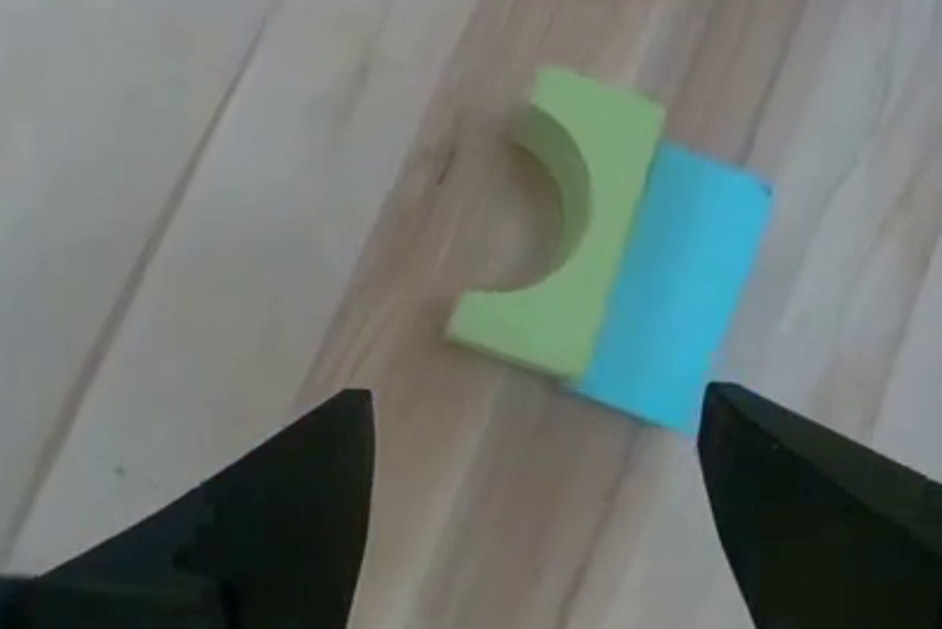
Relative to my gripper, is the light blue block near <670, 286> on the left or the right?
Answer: Right.
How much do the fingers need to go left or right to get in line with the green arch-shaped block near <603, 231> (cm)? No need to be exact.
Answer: 2 centimeters to the right.
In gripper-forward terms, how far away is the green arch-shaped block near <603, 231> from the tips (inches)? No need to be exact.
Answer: 2 inches.
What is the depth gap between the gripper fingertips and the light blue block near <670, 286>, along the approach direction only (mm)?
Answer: 66 millimeters.
